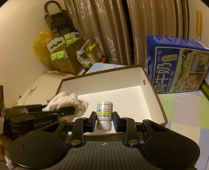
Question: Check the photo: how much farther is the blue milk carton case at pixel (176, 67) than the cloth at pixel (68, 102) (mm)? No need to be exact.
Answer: approximately 71 mm

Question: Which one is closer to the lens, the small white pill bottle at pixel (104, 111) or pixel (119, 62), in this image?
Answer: the small white pill bottle at pixel (104, 111)

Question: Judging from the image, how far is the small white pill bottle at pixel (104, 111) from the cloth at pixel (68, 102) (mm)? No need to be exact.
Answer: approximately 97 mm

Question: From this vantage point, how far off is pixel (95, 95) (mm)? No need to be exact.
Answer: approximately 448 mm

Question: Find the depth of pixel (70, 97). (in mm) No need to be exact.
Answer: approximately 204 mm

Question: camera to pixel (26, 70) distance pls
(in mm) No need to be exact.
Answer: approximately 1159 mm

